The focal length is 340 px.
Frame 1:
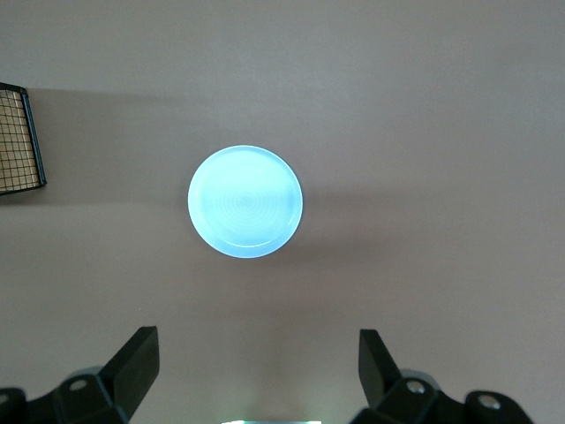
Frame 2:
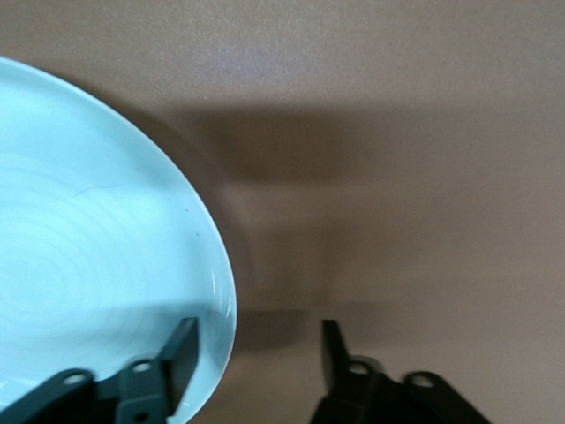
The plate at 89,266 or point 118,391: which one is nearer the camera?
point 118,391

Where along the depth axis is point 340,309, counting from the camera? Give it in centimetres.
16.1 cm

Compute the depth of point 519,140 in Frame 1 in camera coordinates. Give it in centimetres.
53.8 cm

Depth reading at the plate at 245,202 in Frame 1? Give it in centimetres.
56.7 cm

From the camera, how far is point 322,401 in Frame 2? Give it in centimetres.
9.2 cm

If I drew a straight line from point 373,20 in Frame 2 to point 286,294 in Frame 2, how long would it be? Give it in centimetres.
11.7 cm

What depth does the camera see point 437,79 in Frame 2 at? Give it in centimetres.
12.9 cm

